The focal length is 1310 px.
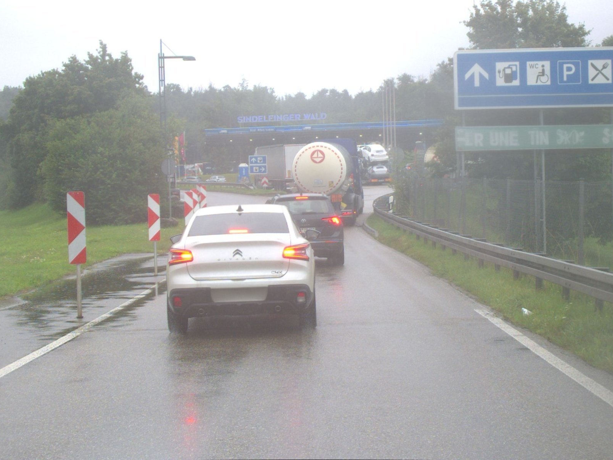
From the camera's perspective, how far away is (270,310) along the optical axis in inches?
569

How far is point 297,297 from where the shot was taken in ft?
47.5

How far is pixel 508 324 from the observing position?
15.9 meters

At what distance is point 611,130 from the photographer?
33852 mm

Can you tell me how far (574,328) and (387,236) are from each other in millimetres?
27483

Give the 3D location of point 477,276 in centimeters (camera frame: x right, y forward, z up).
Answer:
(307, 2354, -83)

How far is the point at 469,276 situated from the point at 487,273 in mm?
388

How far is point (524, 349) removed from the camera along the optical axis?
13.2 m

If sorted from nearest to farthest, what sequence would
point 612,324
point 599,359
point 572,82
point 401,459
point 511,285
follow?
point 401,459 → point 599,359 → point 612,324 → point 511,285 → point 572,82

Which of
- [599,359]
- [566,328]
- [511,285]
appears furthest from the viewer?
[511,285]

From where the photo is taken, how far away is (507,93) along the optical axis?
33815mm

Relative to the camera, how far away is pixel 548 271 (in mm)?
17866

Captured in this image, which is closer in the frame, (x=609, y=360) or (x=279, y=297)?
(x=609, y=360)

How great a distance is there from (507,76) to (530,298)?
634 inches

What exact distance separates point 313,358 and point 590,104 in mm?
21272

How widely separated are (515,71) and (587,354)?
21624mm

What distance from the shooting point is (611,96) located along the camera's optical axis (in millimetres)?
34018

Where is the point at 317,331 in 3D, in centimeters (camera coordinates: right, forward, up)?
(12, 1461, -112)

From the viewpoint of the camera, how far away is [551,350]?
1322cm

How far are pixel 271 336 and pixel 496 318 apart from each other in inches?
136

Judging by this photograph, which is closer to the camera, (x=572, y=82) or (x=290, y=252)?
(x=290, y=252)

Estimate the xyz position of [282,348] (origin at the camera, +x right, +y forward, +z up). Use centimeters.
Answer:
(-26, 1427, -128)

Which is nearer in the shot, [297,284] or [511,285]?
[297,284]
